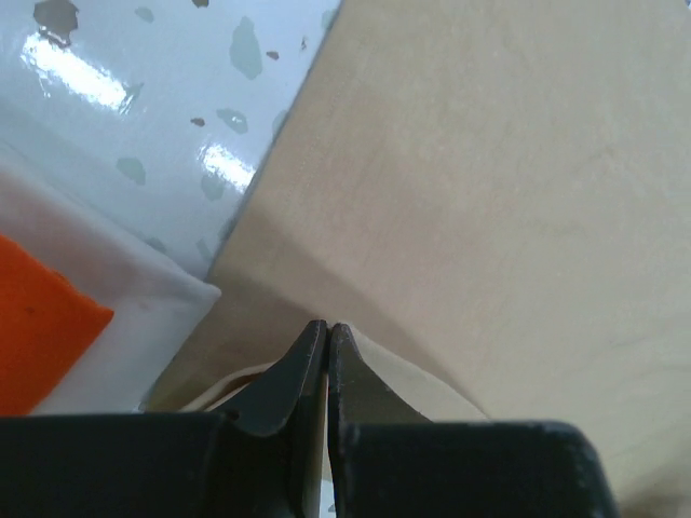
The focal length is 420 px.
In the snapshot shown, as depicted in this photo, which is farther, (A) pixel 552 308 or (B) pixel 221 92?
(A) pixel 552 308

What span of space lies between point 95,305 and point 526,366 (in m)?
0.270

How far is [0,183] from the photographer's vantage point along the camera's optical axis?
114mm

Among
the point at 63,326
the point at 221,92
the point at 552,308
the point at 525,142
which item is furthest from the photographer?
the point at 552,308

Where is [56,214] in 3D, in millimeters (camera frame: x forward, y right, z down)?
(120, -85, -14)

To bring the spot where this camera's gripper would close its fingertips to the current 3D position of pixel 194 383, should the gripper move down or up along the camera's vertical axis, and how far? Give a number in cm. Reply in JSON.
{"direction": "down", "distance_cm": 3.0}

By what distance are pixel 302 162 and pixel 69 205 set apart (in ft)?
0.309

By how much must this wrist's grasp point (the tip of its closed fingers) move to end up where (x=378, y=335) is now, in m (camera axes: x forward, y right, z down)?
(0.079, 0.022, 0.015)

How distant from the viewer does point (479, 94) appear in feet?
0.740

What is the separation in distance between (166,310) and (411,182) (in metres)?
0.134

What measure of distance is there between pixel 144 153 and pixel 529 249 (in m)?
0.223

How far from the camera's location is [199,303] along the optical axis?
0.478ft

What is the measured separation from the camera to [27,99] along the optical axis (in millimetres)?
140

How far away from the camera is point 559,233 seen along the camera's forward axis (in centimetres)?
27.8

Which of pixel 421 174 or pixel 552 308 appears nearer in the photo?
pixel 421 174

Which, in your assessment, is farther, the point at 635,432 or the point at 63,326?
the point at 635,432

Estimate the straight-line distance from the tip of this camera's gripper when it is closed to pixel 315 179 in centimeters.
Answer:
7.7

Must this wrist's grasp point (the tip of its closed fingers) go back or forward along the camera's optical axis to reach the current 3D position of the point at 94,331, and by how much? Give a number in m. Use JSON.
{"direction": "back", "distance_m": 0.039}

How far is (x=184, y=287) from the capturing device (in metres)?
0.141

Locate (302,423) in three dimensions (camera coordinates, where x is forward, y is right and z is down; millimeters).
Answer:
(73, -9, 28)

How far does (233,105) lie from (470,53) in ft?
0.418

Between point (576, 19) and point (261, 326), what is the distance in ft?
0.824

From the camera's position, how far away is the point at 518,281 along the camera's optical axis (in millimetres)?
270

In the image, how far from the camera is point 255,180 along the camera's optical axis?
0.593 feet

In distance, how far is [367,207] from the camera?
0.208 metres

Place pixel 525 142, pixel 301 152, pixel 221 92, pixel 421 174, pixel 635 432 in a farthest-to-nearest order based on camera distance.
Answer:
pixel 635 432 > pixel 525 142 > pixel 421 174 > pixel 301 152 > pixel 221 92

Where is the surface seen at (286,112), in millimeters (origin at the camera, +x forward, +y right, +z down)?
(181, -28, -65)
